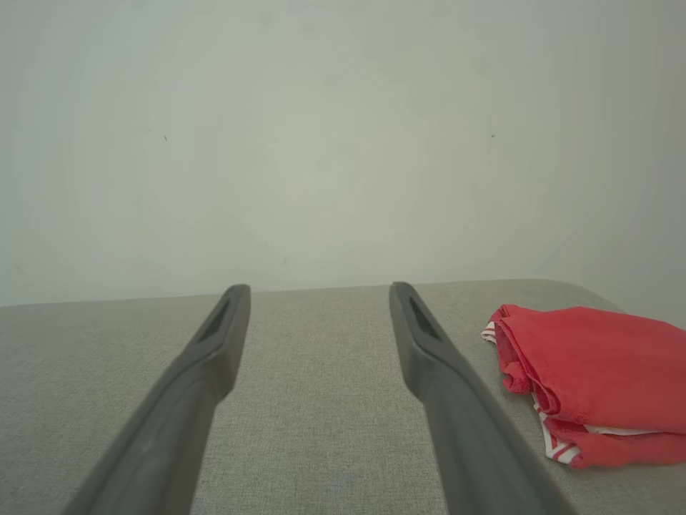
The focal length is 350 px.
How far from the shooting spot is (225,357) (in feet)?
0.269

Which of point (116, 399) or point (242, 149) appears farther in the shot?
point (242, 149)

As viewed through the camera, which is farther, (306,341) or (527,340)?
(306,341)

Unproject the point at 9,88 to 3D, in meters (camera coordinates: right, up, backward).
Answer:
(-0.595, 0.304, -0.608)

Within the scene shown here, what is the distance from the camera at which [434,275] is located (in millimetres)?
670

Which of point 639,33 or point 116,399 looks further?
point 639,33

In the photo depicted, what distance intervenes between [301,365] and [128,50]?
0.598 metres

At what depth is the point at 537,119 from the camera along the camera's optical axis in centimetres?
58.0

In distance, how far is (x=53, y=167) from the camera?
646 millimetres

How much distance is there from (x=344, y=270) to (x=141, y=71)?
48.3cm

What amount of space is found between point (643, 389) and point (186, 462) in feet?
1.027

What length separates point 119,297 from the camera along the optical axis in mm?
720

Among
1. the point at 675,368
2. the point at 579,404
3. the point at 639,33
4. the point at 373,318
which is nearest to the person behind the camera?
the point at 579,404

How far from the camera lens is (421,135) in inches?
23.50

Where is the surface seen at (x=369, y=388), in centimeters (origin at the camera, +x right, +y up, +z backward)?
(2.3, -11.4, -30.0)

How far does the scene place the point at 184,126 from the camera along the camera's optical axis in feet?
2.009

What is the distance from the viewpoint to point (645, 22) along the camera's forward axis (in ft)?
1.728

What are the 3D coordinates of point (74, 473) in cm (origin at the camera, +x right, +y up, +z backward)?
(-19.9, -15.9, -23.6)

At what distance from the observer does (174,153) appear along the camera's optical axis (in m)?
0.627

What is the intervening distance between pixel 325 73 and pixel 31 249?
2.255 feet

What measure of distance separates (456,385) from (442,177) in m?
0.583

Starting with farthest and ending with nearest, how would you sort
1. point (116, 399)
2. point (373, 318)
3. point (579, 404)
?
point (373, 318) > point (116, 399) > point (579, 404)

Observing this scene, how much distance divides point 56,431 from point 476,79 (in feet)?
2.235
